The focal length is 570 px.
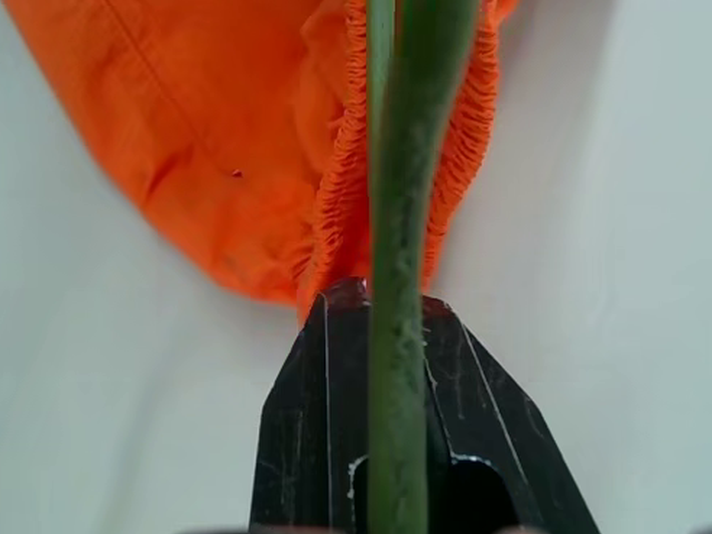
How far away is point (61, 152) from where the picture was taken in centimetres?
21.7

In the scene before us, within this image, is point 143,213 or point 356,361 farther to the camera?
point 143,213

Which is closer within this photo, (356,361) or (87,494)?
(356,361)

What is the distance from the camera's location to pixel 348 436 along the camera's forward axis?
0.060 metres

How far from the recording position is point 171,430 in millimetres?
213

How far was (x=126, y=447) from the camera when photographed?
21.1 cm

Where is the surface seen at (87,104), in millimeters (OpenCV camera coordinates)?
(-99, -60, 205)

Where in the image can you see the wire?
(400, 282)

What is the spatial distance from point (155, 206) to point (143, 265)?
27 mm

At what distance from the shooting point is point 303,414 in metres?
0.064

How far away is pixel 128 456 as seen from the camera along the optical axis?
21.1 cm

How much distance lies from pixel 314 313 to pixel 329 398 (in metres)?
0.016

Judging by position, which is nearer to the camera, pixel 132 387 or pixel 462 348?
pixel 462 348

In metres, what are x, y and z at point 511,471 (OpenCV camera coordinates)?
(0.016, 0.021, 0.058)

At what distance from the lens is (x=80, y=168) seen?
216 millimetres

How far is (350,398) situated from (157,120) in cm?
17.2

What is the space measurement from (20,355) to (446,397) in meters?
0.200

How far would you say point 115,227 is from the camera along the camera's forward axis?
21.7cm
